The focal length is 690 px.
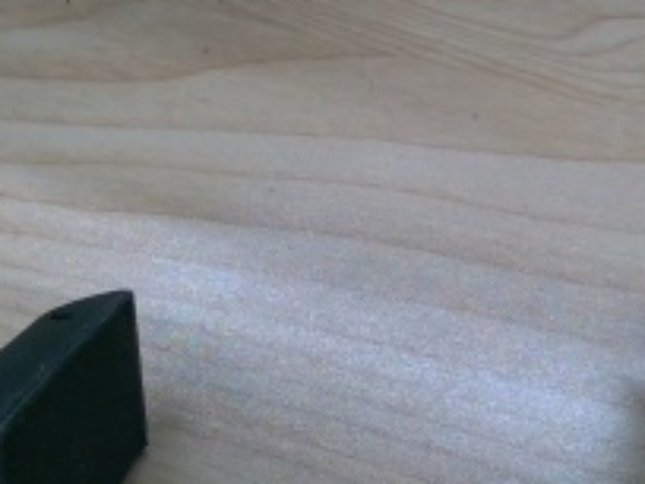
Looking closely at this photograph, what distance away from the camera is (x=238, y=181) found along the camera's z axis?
164mm

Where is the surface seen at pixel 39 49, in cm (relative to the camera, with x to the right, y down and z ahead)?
(-7.6, -5.1, 19.0)

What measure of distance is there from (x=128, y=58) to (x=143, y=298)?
73 millimetres

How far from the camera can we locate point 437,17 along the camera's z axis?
7.55 inches

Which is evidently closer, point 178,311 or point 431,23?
point 178,311

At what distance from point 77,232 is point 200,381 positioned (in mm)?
49

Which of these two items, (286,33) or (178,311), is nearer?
(178,311)

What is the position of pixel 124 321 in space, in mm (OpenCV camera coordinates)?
(-27, 11, 95)

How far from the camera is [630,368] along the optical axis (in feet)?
0.445

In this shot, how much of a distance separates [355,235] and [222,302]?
0.033m

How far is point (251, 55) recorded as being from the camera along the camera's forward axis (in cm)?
18.6

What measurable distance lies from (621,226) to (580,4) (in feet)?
0.245

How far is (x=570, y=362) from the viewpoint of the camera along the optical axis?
5.39 inches

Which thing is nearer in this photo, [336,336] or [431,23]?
[336,336]

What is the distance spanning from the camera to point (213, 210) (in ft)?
0.526

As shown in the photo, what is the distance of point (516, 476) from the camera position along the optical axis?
0.125 m

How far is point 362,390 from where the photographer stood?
0.136 metres

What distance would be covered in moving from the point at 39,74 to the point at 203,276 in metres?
0.079

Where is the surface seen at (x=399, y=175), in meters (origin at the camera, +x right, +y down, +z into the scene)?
(0.019, -0.016, 0.164)

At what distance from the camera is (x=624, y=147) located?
0.545ft

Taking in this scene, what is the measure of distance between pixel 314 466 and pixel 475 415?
0.033 m
